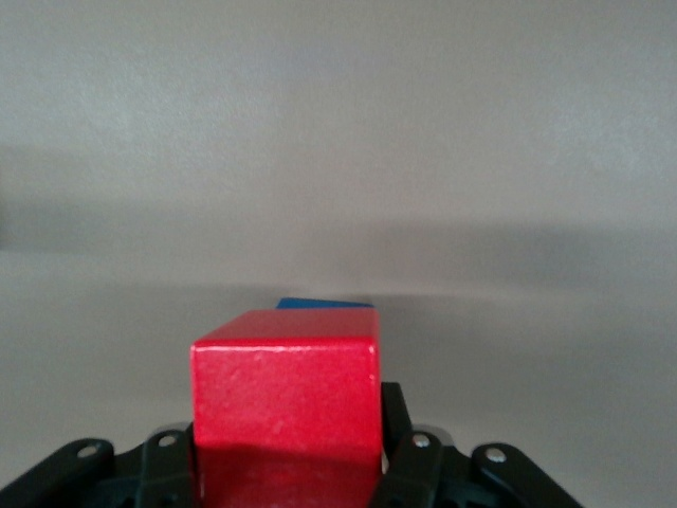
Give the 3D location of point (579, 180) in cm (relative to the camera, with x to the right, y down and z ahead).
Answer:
(11.7, -3.7, 19.9)

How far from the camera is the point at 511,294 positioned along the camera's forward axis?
21.1 centimetres

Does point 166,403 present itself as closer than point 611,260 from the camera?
No

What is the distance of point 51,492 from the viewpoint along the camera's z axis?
0.306 ft

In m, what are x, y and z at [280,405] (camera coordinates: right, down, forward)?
(-0.016, 0.040, 0.109)

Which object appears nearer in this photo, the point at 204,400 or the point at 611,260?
the point at 204,400

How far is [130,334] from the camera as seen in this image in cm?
22.2

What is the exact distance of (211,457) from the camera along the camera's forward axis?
0.111 metres

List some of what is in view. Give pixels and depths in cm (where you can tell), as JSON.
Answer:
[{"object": "red block", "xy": [287, 397], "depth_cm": 10.9}, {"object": "blue block", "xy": [323, 303]}]

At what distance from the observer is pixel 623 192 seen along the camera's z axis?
0.654ft

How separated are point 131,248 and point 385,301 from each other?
0.446ft

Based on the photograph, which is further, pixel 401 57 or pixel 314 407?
pixel 401 57

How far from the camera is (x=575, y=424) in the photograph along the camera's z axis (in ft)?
0.729

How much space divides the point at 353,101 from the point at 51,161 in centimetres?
15.7

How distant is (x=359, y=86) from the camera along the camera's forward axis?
196 millimetres

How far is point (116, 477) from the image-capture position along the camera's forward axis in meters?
0.106
